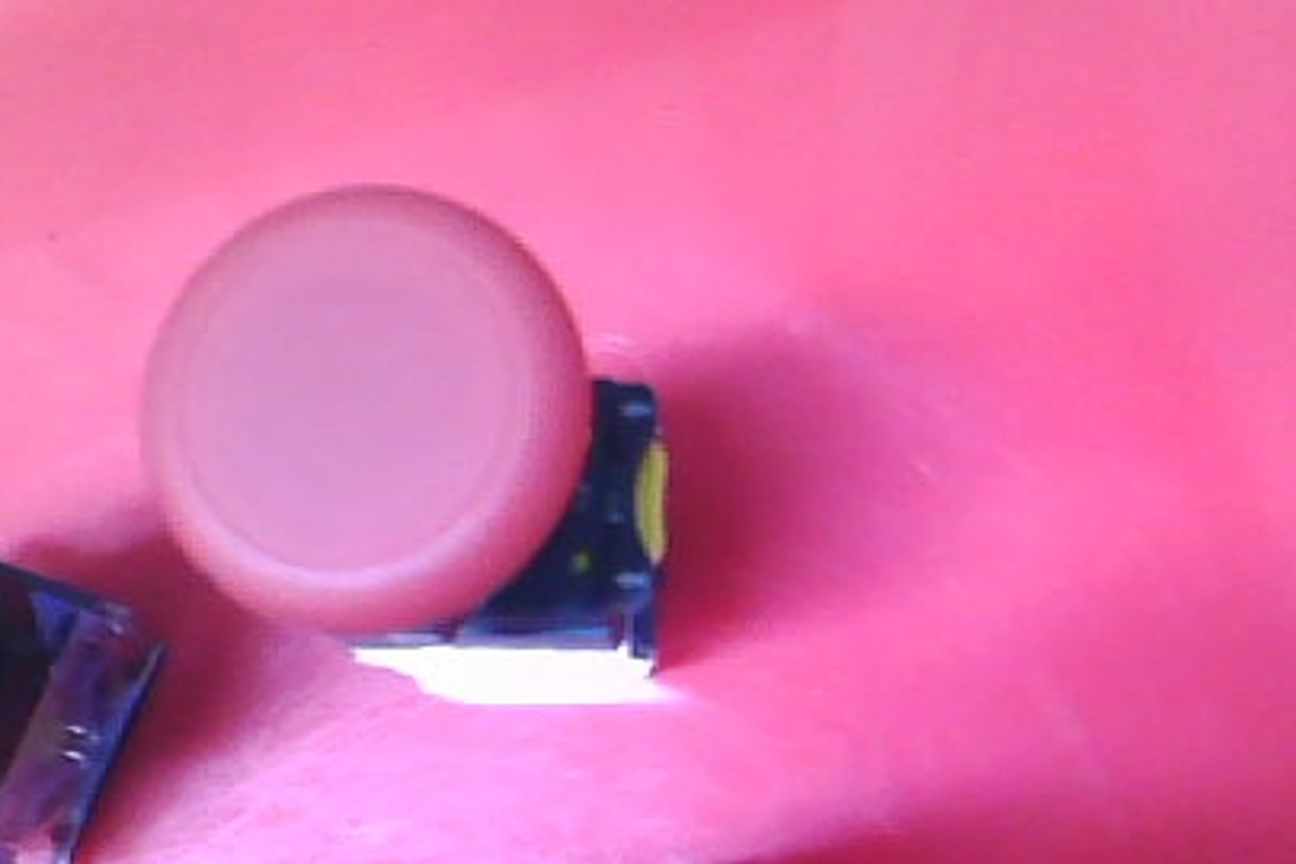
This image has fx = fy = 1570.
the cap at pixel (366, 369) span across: 4 cm.
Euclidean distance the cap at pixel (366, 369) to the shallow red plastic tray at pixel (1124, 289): 12 cm.
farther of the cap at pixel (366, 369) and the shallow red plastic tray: The shallow red plastic tray.
